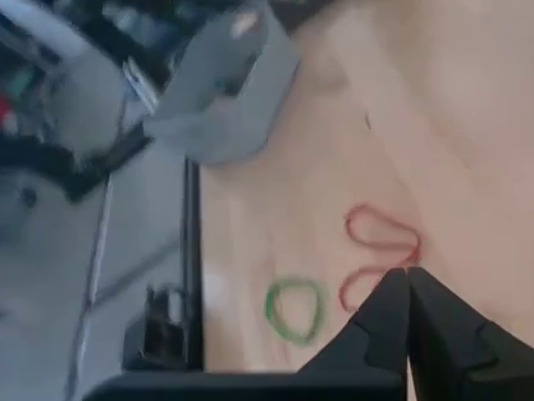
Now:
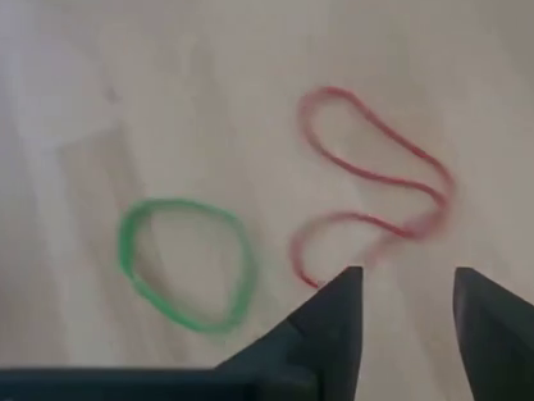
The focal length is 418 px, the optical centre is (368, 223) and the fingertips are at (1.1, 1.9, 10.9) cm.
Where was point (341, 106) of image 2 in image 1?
[366, 214]
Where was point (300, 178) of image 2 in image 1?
[345, 255]
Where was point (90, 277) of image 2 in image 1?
[254, 324]
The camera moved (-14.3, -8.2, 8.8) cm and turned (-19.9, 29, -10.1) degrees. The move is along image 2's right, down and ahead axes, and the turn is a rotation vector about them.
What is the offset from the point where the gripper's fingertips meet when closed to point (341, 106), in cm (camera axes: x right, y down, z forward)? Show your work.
Match in image 1: (366, 214)
Lens distortion: small
Corrected for the turn = (366, 214) rotated by (19.9, -29, 10.1) degrees = (140, 23)
Parallax in x = 140 - 341 = -201 px
Pixels from centre = 140 - 368 = -228 px
Depth = (focal length * move right - pixels from centre * move ahead) / parallax = (418 * (-14.3) - (-228) * 8.8) / (-201) = (-5977.4 - (-2006.4)) / (-201) = -3971 / (-201) = 19.8 cm
Right of the camera = (x - centre x) * depth / focal length = (341 - 368) * 19.8 / 418 = -1.3 cm
Down from the camera = (y - centre y) * depth / focal length = (106 - 223) * 19.8 / 418 = -5.5 cm
Offset = (right, down, depth) - fingertips = (-1.3, -5.5, 19.8) - (1.1, 1.9, 10.9) = (-2.4, -7.4, 8.9) cm
Is that point where the fingertips would close? no
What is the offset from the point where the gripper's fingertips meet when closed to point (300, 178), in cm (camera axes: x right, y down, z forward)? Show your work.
Match in image 1: (345, 255)
Lens distortion: small
Corrected for the turn = (345, 255) rotated by (19.9, -29, 10.1) degrees = (106, 68)
Parallax in x = 106 - 300 = -194 px
Pixels from centre = 106 - 368 = -262 px
Depth = (focal length * move right - pixels from centre * move ahead) / parallax = (418 * (-14.3) - (-262) * 8.8) / (-194) = (-5977.4 - (-2305.6)) / (-194) = -3671.8 / (-194) = 18.9 cm
Right of the camera = (x - centre x) * depth / focal length = (300 - 368) * 18.9 / 418 = -3.1 cm
Down from the camera = (y - centre y) * depth / focal length = (178 - 223) * 18.9 / 418 = -2.0 cm
Offset = (right, down, depth) - fingertips = (-3.1, -2.0, 18.9) - (1.1, 1.9, 10.9) = (-4.2, -3.9, 8.0) cm
Is that point where the fingertips would close? no
